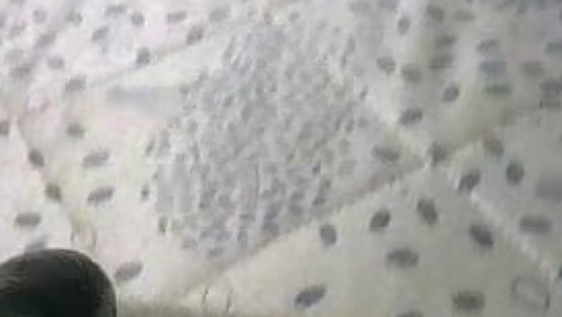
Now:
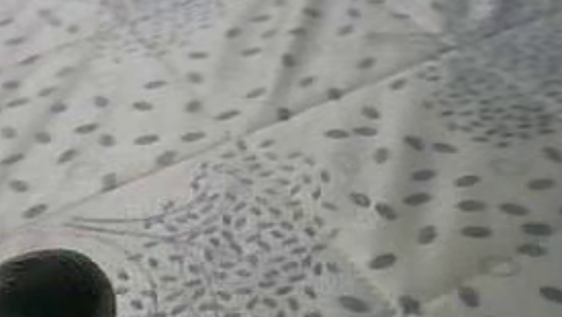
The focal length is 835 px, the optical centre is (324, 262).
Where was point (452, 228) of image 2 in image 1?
[475, 86]
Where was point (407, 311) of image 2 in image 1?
[436, 160]
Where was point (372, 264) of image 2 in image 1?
[401, 120]
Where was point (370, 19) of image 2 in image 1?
out of view
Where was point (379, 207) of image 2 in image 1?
[404, 71]
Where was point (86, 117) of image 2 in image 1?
out of view
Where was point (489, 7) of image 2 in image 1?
out of view
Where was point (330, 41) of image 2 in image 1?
out of view
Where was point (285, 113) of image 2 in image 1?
out of view
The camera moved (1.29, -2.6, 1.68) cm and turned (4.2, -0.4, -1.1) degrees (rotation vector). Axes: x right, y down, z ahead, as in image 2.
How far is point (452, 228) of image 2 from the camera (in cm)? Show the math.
Same point in image 1: (475, 86)
Lens distortion: small
Without the rotation = (475, 86) rotated by (-4.2, 0.4, 1.1) degrees = (482, 152)
Shift in y = 152 - 228 = -76 px
Pixels from centre = 152 - 262 = -110 px
Depth = (focal length * move down - pixels from centre * move ahead) / shift = (835 * (-2.6) - (-110) * 1.68) / (-76) = (-2171 - (-184.8)) / (-76) = -1986.2 / (-76) = 26.1 cm
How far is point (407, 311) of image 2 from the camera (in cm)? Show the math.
Same point in image 1: (436, 160)
Lens distortion: small
Without the rotation = (436, 160) rotated by (-4.2, 0.4, 1.1) degrees = (443, 224)
Shift in y = 224 - 311 = -87 px
Pixels from centre = 224 - 262 = -38 px
Depth = (focal length * move down - pixels from centre * move ahead) / shift = (835 * (-2.6) - (-38) * 1.68) / (-87) = (-2171 - (-63.84)) / (-87) = -2107.16 / (-87) = 24.2 cm
